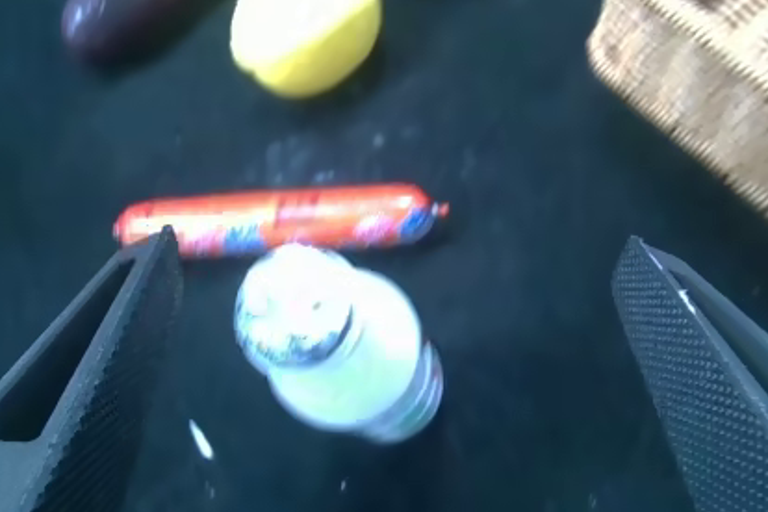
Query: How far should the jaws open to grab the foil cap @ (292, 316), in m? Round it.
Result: 0.03 meters
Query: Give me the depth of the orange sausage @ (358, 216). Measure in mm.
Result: 287 millimeters
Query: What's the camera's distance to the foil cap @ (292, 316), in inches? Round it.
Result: 6 inches
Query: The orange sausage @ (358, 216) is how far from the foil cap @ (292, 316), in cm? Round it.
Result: 15 centimeters
